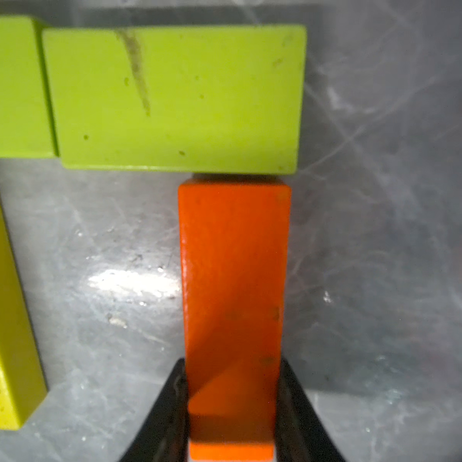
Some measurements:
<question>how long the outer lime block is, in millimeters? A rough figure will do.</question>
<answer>60 mm</answer>
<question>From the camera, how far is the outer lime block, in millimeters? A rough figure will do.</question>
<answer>61 mm</answer>
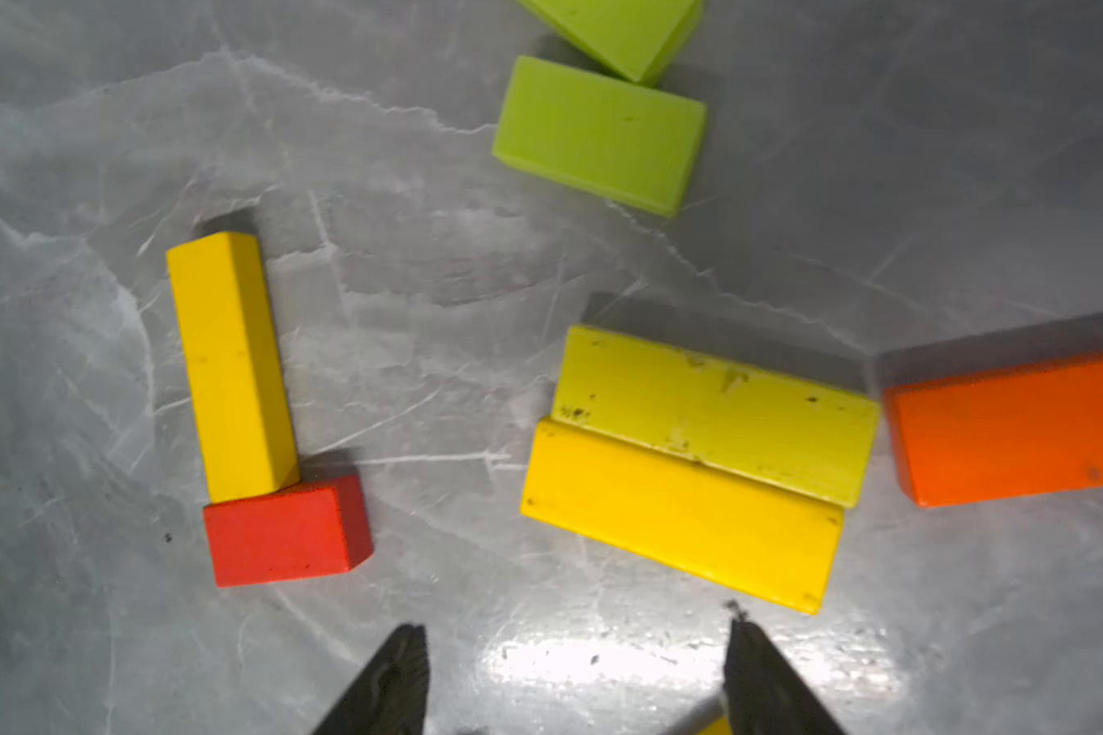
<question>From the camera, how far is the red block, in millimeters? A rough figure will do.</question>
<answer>196 mm</answer>
